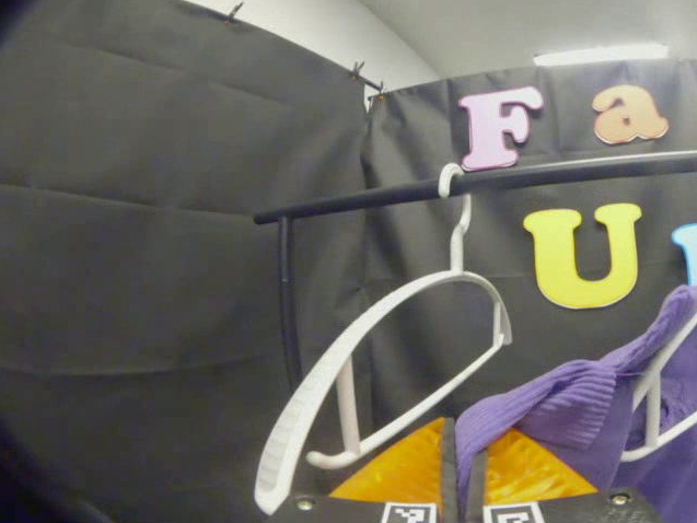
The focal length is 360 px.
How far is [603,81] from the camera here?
2.443 feet

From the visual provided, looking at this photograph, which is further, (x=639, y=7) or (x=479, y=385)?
(x=639, y=7)

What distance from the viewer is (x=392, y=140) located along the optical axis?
1086 mm

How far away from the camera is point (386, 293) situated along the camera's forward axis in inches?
38.53

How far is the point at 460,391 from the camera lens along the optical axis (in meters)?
0.81

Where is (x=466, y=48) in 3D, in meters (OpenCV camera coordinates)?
(0.765, -1.823, 2.068)

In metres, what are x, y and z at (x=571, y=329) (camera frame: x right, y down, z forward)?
(0.524, 0.202, 0.706)

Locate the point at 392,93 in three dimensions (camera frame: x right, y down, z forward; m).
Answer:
(0.125, -0.698, 1.150)

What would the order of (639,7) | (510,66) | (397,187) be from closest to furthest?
(397,187), (639,7), (510,66)

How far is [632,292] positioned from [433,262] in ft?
1.81

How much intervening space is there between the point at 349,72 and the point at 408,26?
127.4 cm

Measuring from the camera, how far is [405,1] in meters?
1.60

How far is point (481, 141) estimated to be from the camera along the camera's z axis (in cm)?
94.8

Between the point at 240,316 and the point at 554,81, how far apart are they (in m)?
1.19

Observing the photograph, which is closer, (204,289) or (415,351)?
(204,289)

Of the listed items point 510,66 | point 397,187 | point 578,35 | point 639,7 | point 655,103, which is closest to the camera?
point 397,187

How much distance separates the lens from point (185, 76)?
2.309 ft

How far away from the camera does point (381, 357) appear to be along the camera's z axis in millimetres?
950

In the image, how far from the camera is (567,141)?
2.684 feet

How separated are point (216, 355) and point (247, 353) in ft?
0.27

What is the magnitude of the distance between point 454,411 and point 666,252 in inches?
29.06

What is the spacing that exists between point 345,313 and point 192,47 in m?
0.93
